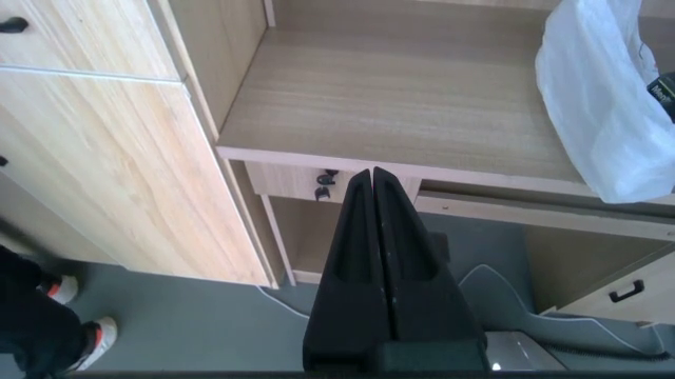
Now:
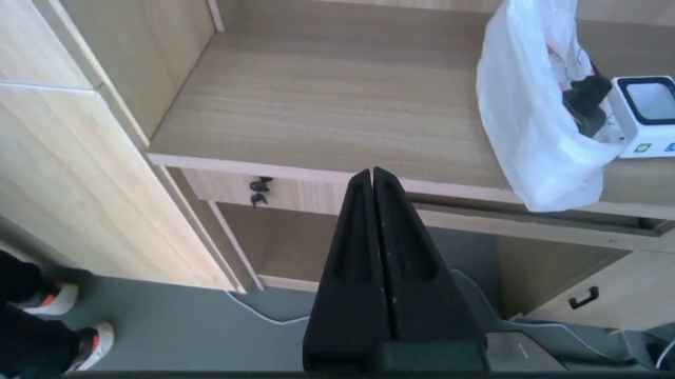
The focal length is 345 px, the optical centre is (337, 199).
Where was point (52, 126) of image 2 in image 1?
[127, 119]
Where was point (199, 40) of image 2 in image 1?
[256, 34]
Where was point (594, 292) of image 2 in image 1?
[638, 285]
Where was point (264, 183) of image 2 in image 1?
[331, 177]
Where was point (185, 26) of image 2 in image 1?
[247, 21]
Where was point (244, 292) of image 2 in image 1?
[276, 287]
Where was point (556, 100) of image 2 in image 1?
[643, 92]
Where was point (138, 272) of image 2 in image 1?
[173, 267]
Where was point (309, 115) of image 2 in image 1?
[374, 109]
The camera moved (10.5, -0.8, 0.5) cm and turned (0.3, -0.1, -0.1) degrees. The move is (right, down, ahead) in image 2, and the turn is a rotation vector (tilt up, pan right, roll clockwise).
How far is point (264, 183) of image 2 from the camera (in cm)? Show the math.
In image 1: (331, 177)
Lens distortion: small
Without the rotation = (331, 177) rotated by (-0.3, 0.1, 0.1) degrees = (332, 179)
Disparity in x = 332 - 264 = 68 px
Pixels from centre = 332 - 337 = -5 px
Depth = (focal length × move right - pixels from centre × move ahead) / disparity = (345 × 10.5 - (-5) × 0.5) / 68 = (3622.5 - (-2.5)) / 68 = 3625 / 68 = 53.3 cm
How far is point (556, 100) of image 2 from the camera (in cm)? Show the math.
In image 1: (643, 92)
Lens distortion: small
Without the rotation = (643, 92) rotated by (-0.3, 0.1, 0.1) degrees = (644, 94)
Disparity in x = 644 - 556 = 88 px
Pixels from centre = 644 - 337 = 307 px
Depth = (focal length × move right - pixels from centre × move ahead) / disparity = (345 × 10.5 - 307 × 0.5) / 88 = (3622.5 - 153.5) / 88 = 3469 / 88 = 39.4 cm
